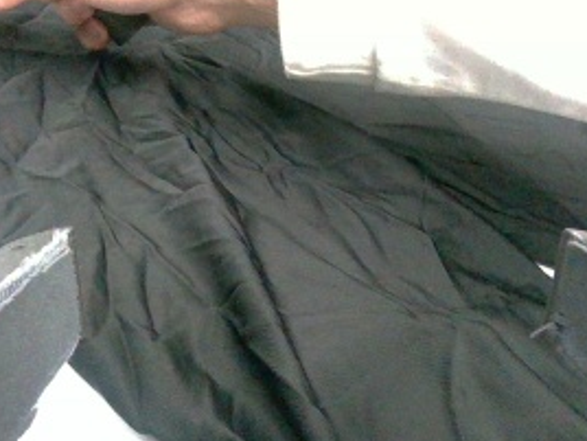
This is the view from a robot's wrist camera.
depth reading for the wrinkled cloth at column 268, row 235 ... 210mm
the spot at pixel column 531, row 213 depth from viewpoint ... 267mm
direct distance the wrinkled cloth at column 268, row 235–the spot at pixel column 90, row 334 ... 83mm
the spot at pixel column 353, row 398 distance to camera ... 158mm
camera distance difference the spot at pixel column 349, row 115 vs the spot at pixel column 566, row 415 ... 132mm
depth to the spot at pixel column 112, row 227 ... 196mm
